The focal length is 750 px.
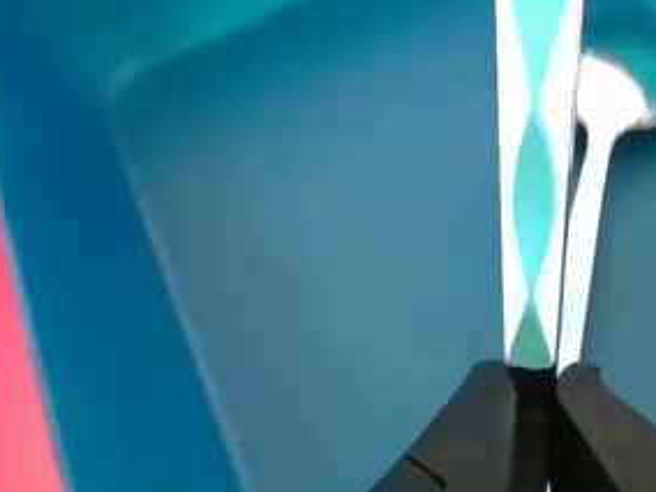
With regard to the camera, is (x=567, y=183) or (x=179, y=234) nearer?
(x=567, y=183)

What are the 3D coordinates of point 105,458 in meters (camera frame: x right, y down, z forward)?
(-0.038, 0.037, 0.135)

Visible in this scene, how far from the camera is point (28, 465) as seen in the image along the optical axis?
197 millimetres

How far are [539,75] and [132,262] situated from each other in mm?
137

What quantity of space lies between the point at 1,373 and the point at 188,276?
54 millimetres

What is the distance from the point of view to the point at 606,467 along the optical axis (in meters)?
0.07

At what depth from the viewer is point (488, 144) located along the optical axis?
21.3 cm

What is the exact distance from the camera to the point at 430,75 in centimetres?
23.2

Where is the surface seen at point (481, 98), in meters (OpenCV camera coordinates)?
(0.046, -0.044, 0.222)

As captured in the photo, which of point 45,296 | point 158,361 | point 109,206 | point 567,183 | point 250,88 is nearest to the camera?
point 567,183

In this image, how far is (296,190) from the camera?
0.22 meters

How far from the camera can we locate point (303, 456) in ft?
0.59

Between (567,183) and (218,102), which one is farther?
(218,102)

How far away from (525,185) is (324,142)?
0.459ft

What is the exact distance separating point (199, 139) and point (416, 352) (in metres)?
0.10

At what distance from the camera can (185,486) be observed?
15.6cm

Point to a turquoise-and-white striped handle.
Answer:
(539,58)

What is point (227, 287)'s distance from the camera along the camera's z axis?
211 millimetres
